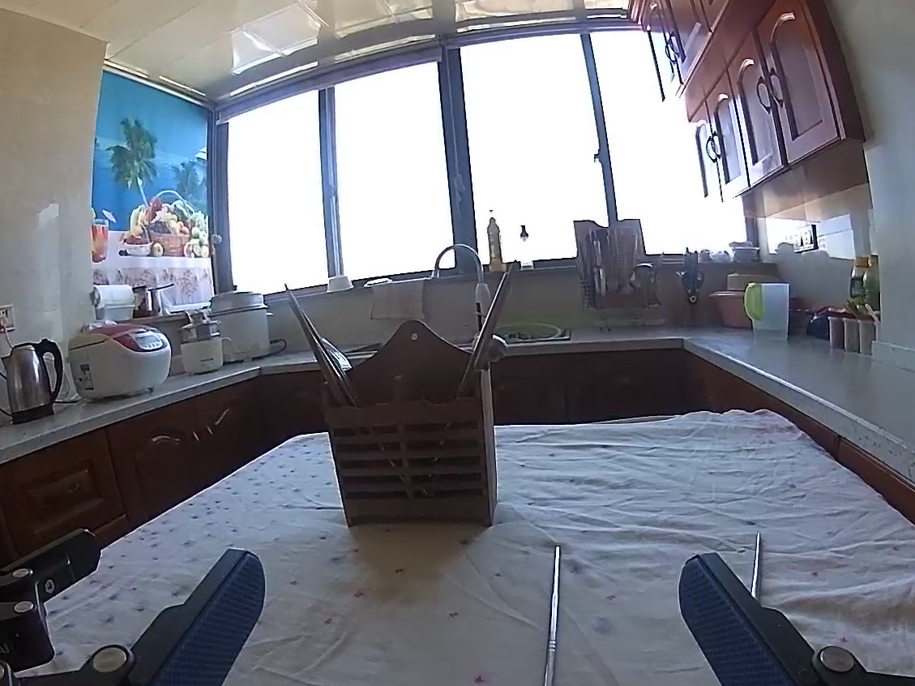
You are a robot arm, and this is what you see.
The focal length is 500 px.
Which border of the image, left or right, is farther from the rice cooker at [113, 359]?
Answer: right
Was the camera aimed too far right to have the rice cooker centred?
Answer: yes
